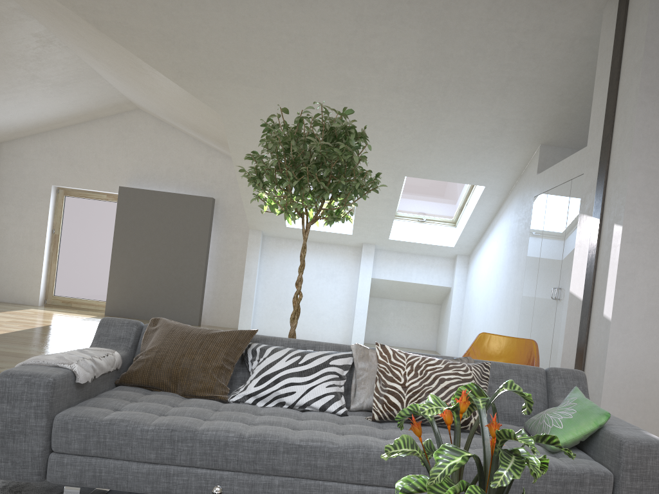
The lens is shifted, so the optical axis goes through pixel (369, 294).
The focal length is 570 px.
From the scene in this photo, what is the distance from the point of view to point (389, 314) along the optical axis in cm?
1037

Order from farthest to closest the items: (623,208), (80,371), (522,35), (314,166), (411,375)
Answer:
(522,35) → (623,208) → (314,166) → (411,375) → (80,371)

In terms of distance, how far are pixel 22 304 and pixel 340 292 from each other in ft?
18.5

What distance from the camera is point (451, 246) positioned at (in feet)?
30.0

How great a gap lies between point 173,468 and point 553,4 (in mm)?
4643

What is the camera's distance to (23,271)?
10.1m

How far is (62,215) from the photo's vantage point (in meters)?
10.3

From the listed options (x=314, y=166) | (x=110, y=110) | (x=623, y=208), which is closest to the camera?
(x=314, y=166)

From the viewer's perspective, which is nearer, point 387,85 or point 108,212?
point 387,85

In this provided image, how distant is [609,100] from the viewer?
4401 mm

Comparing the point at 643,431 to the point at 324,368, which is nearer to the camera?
the point at 643,431

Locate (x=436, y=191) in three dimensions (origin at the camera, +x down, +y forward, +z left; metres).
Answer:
(-1.51, 8.37, -0.98)

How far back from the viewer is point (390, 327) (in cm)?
1037

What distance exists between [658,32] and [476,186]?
4.04 meters

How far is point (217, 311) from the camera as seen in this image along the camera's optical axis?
10.2m

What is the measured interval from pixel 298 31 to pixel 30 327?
16.4ft

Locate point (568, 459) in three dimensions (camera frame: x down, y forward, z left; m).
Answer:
(0.65, 2.26, -0.79)

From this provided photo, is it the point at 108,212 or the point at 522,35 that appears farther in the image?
the point at 108,212

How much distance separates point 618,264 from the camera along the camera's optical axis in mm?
3986

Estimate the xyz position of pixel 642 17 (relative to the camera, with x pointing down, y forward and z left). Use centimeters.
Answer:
(-196, 405, -194)

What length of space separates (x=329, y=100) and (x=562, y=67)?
2369mm

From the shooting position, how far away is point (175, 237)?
988cm

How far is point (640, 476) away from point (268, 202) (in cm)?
226
